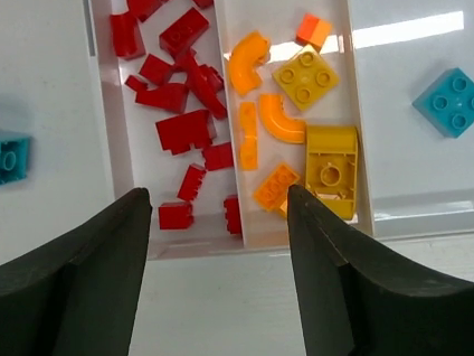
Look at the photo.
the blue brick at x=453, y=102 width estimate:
0.034 metres
